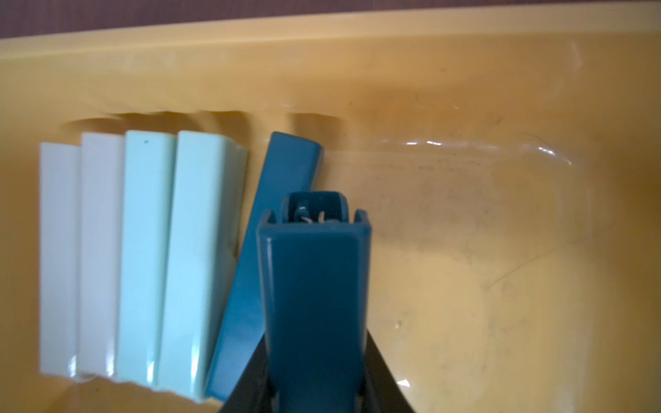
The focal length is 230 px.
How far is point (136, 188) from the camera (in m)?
0.12
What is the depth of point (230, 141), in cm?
12.6
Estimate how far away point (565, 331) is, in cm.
13.0
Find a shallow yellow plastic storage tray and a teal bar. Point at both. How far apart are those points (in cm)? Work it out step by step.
Shallow yellow plastic storage tray: pixel (483, 119), depth ≈ 11.4 cm
Teal bar: pixel (150, 147), depth ≈ 12.3 cm
Gap across the image ≈ 17.1 cm
Depth gap = 12.3 − 11.4 = 0.9 cm
Straight-line distance = √(gap across the image² + depth gap²) = √(17.1² + 0.9²) = 17.1 cm
